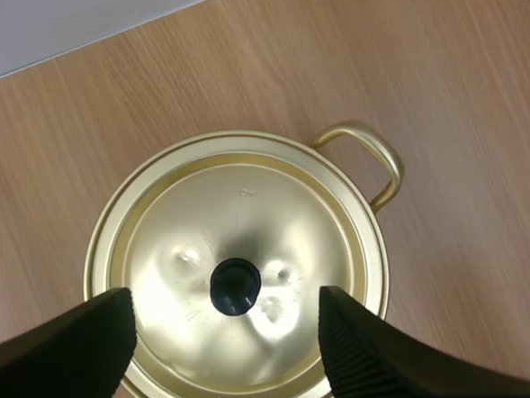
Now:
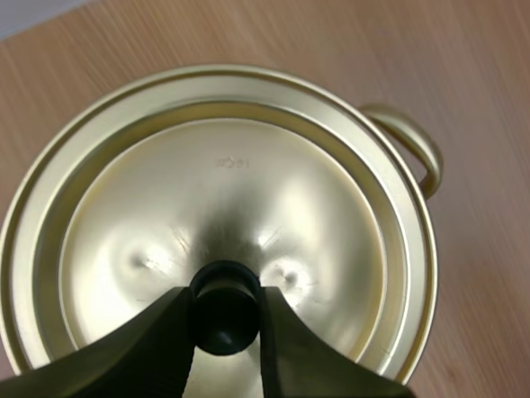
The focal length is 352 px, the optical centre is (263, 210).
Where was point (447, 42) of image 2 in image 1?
[425, 74]
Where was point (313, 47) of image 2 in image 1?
[310, 73]
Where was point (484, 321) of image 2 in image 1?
[453, 318]
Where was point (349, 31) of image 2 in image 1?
[341, 61]
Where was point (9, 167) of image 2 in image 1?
[50, 162]
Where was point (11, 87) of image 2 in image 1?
[58, 96]
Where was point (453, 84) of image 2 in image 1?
[430, 109]
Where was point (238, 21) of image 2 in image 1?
[248, 50]
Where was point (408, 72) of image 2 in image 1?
[391, 98]
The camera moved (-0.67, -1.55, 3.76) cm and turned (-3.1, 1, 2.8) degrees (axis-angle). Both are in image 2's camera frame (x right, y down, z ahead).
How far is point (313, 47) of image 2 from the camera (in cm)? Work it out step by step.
In image 1: (310, 73)
Lens distortion: small
With the camera's turn undone = (310, 73) rotated by (3.1, -1, -2.8) degrees = (297, 49)
Shift in x = 297 − 313 = -16 px
Pixels from centre = 297 − 263 = 34 px
Depth = (focal length × move right − pixels from centre × move ahead) ÷ shift = (352 × (-0.67) − 34 × 3.76) ÷ (-16) = (-235.84 − 127.84) ÷ (-16) = -363.68 ÷ (-16) = 22.7 cm
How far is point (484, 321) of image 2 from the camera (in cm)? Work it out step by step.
In image 1: (453, 318)
Lens distortion: small
With the camera's turn undone = (453, 318) rotated by (3.1, -1, -2.8) degrees = (447, 288)
Shift in x = 447 − 484 = -37 px
Pixels from centre = 447 − 263 = 184 px
Depth = (focal length × move right − pixels from centre × move ahead) ÷ shift = (352 × (-0.67) − 184 × 3.76) ÷ (-37) = (-235.84 − 691.84) ÷ (-37) = -927.68 ÷ (-37) = 25.1 cm
